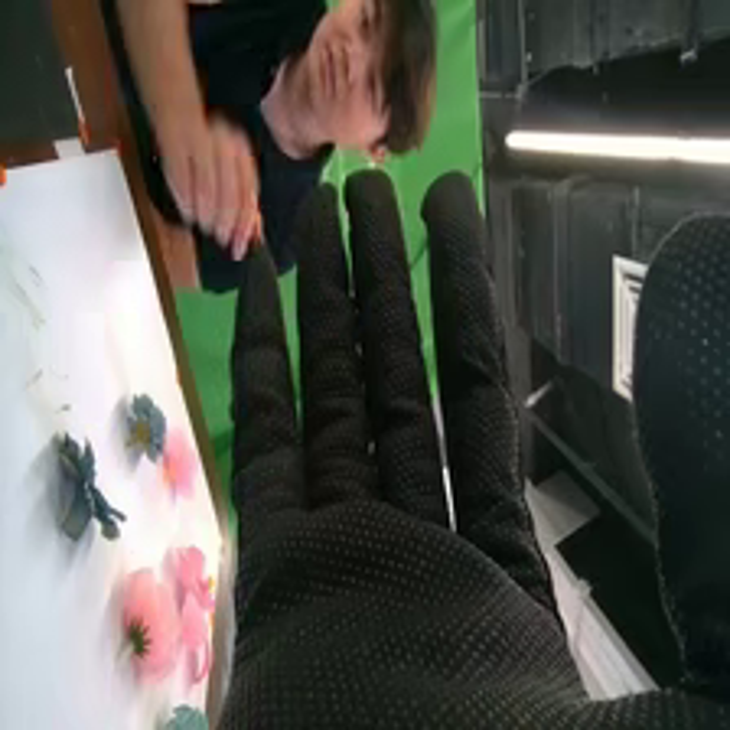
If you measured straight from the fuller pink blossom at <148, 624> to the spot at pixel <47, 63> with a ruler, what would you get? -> 244mm.
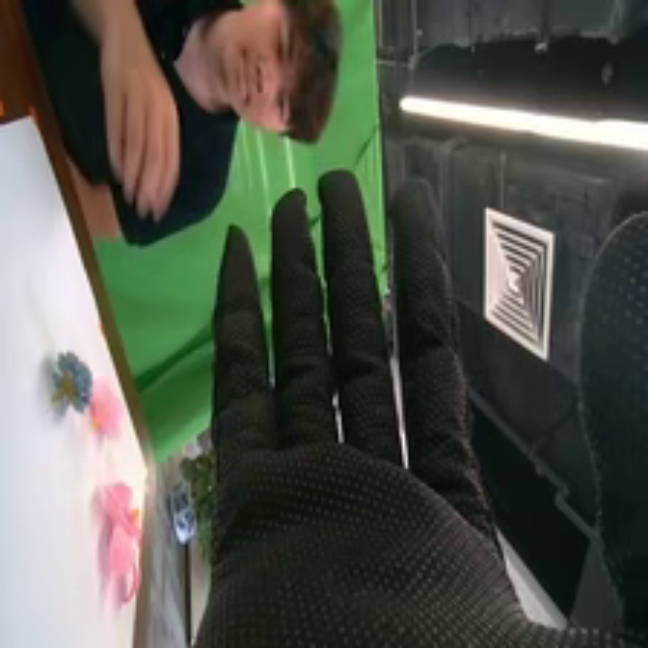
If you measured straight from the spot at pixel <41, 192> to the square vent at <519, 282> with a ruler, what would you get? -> 2197mm.
